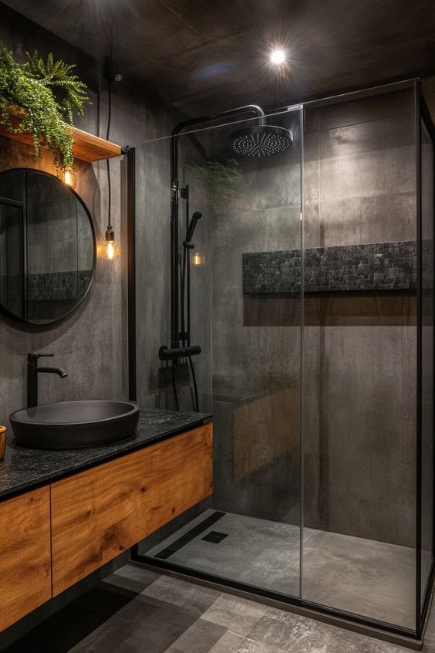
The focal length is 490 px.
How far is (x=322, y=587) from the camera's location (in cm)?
242

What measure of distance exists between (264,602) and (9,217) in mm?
2117

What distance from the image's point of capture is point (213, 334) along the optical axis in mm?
2506

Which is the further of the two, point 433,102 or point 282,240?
point 433,102

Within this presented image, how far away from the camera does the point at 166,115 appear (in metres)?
2.99

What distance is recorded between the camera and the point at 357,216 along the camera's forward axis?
279cm

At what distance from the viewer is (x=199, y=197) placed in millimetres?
2533

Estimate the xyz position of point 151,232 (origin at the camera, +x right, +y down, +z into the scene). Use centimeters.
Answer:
(-36, -51, 266)

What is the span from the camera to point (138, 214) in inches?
106

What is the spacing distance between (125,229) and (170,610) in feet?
6.34

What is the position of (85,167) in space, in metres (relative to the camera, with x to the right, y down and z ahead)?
(-0.66, -0.79, 2.46)

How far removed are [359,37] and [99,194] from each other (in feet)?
4.88

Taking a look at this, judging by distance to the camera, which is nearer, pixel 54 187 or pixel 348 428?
pixel 54 187

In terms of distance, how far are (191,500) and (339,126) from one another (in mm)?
2092

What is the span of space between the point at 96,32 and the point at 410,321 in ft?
6.89

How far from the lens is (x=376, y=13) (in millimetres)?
2180

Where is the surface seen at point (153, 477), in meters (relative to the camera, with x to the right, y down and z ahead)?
(-0.26, 0.62, 2.01)

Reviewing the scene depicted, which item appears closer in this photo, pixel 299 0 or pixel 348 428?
pixel 299 0

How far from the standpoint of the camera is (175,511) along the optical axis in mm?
2154

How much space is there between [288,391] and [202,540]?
94 centimetres

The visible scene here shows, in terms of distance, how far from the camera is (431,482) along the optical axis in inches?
99.7
